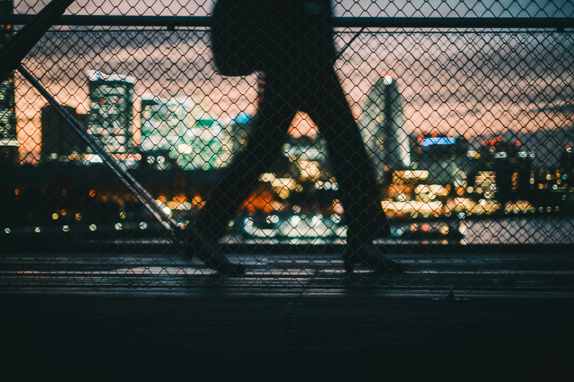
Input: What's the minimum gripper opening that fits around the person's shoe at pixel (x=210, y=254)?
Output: roughly 11 cm
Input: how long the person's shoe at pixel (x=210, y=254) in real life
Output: roughly 29 cm
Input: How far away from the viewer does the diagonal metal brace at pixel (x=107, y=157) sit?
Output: roughly 172 cm
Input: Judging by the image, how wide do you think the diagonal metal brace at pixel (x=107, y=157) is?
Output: roughly 4 cm
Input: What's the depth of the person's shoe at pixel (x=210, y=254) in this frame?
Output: roughly 180 cm
